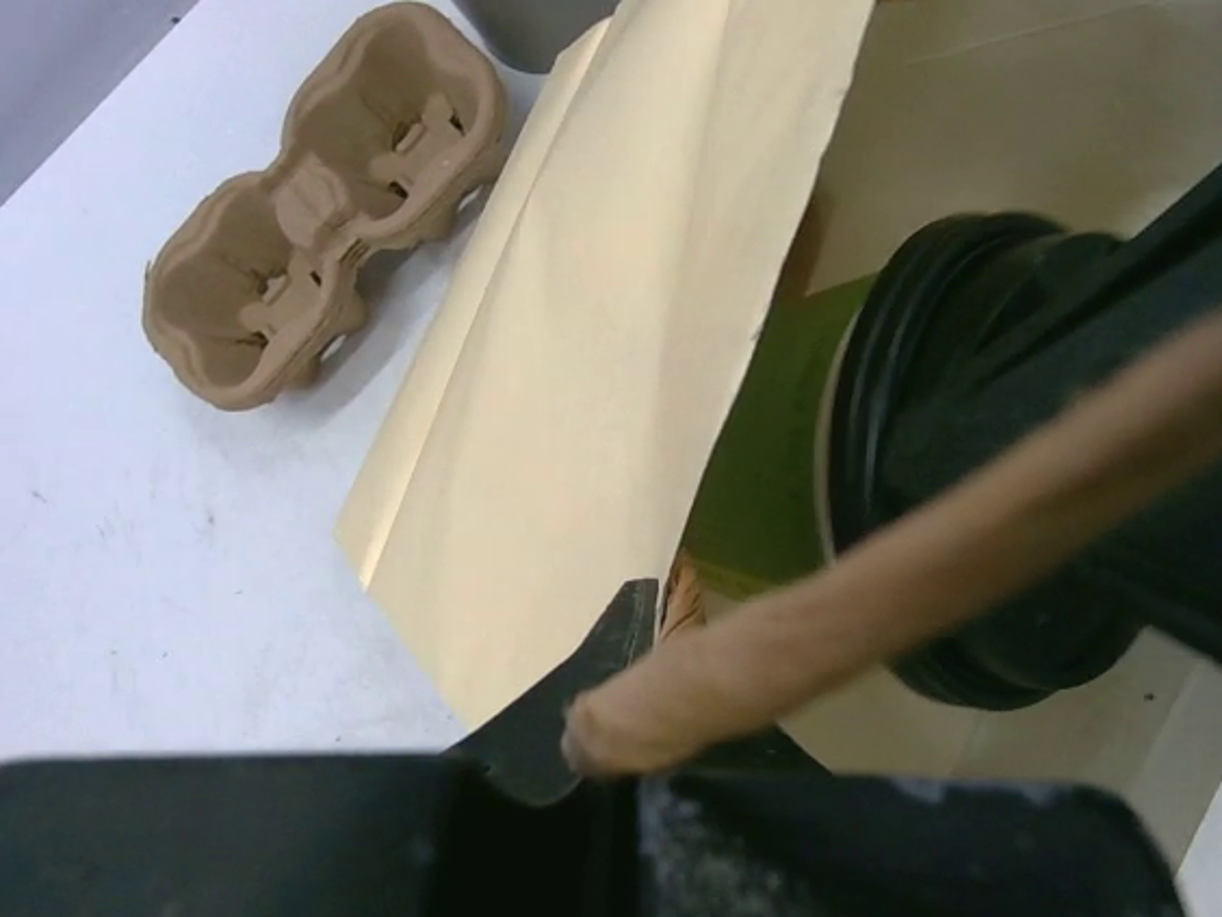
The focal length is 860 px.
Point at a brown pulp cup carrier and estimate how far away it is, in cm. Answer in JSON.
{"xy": [393, 128], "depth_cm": 43.6}
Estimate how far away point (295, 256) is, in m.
0.451
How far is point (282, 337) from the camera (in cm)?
40.2
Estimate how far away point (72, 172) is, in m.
0.532
